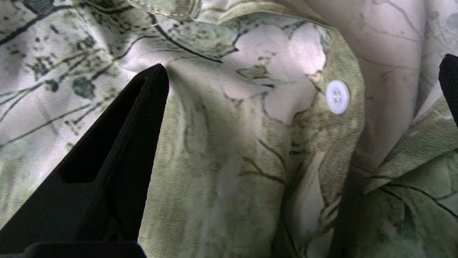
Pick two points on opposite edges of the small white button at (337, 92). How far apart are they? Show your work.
Actual size ≈ 1.2 cm
Edge pixels: (337, 80), (337, 114)
Size in pixels = 114 - 80 = 34 px
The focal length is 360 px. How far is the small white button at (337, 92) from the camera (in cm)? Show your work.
Distance from the camera = focal length · actual size / size in pixels = 360 · 1.2 / 34 = 12.7 cm
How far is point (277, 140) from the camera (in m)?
0.131
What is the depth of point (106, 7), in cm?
14.0
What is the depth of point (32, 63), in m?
0.131
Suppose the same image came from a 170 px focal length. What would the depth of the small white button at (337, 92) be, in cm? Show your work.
Distance from the camera = focal length · actual size / size in pixels = 170 · 1.2 / 34 = 6.0 cm
